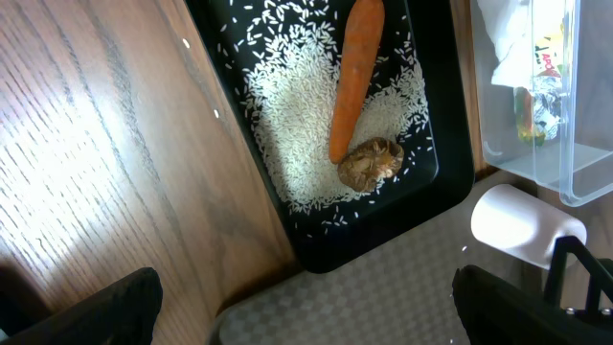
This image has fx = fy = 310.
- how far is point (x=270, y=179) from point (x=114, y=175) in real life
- 12.2 cm
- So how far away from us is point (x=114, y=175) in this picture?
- 23.9 cm
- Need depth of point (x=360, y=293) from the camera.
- 34.6 cm
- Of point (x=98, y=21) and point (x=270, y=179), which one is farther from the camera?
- point (x=270, y=179)
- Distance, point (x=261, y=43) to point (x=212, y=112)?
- 6.6 cm
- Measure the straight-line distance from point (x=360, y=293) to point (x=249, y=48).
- 27.4 cm
